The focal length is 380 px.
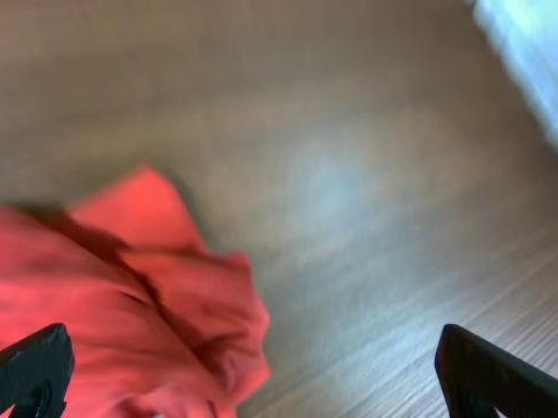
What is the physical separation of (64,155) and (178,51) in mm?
109

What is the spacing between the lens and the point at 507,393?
7.2 centimetres

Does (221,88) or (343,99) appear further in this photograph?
(343,99)

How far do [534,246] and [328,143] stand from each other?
0.278m

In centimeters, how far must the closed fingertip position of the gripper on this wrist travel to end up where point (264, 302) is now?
18.5

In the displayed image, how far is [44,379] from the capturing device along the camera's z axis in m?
0.080

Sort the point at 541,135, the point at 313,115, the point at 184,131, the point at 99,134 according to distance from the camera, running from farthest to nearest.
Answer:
the point at 541,135 → the point at 313,115 → the point at 184,131 → the point at 99,134

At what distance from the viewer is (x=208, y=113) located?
0.275 m

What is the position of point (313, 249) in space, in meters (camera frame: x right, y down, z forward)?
(0.027, 0.032, 0.301)

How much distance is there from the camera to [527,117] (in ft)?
1.477

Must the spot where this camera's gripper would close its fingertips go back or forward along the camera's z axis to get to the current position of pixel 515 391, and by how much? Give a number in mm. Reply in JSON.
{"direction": "back", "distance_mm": 25}

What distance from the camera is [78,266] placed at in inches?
8.55

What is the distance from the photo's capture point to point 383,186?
0.340 meters

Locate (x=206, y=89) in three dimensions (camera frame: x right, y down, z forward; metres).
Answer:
(-0.054, -0.088, 0.276)

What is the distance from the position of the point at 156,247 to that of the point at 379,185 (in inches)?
7.83

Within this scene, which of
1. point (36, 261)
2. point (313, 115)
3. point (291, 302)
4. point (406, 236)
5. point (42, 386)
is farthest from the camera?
point (406, 236)

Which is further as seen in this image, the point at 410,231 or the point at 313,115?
the point at 410,231

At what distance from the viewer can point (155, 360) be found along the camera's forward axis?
0.222m

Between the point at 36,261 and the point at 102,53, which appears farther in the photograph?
the point at 102,53

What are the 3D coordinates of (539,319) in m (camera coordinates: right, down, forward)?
(0.278, 0.119, 0.416)

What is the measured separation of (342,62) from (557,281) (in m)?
0.347

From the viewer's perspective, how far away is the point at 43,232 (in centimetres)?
21.5

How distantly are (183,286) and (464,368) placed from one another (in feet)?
0.638

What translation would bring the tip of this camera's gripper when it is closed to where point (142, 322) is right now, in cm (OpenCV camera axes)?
(-7.8, 3.6, 13.3)

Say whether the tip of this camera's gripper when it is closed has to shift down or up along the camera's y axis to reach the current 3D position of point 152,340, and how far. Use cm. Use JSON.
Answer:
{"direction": "down", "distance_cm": 4.8}

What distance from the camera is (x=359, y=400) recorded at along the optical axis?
30.3 cm

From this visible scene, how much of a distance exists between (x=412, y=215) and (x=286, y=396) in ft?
0.627
